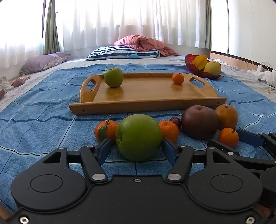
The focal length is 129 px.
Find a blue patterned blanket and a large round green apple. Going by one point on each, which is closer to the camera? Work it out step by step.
Blue patterned blanket: pixel (43, 120), depth ≈ 22.6 cm
Large round green apple: pixel (139, 137), depth ≈ 13.4 cm
Depths: 13.4 < 22.6
Closer to the camera: large round green apple
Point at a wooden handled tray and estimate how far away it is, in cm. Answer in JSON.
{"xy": [146, 105], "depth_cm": 25.6}
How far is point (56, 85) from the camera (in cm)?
42.1
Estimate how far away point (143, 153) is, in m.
0.14
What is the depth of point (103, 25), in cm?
140.3
